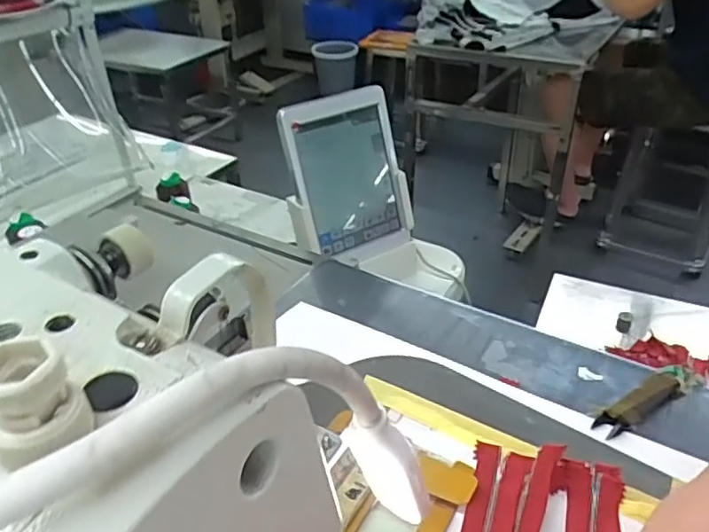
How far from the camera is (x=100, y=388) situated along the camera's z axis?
14.3 cm

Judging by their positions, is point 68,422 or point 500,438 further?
point 500,438

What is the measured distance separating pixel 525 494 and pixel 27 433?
1.181 ft

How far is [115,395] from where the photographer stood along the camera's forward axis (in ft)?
0.46

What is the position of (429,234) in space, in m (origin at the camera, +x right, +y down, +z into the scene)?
(0.298, -0.125, 2.416)

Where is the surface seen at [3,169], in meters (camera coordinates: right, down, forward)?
(-0.531, -0.145, 0.919)

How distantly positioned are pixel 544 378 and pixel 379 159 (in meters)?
0.38

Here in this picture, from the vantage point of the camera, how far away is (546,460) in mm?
420

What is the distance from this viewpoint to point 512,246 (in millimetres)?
2309

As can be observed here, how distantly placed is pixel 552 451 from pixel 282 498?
312 millimetres

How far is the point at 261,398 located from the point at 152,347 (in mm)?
37

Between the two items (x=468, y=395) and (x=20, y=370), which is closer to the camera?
(x=20, y=370)

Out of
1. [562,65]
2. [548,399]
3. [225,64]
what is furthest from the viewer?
[225,64]

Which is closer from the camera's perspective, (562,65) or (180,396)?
(180,396)

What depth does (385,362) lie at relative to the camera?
51.8cm

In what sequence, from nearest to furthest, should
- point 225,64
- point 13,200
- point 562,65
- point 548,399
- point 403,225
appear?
point 548,399, point 403,225, point 13,200, point 562,65, point 225,64

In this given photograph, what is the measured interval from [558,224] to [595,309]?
4.343ft

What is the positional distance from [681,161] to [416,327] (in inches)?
90.79

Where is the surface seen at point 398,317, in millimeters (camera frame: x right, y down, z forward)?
(40, 48, 560)

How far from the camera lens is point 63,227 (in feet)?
2.38

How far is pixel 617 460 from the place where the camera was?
0.43m

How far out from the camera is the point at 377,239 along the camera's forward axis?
2.612 feet

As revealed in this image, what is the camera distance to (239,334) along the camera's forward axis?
0.40 m
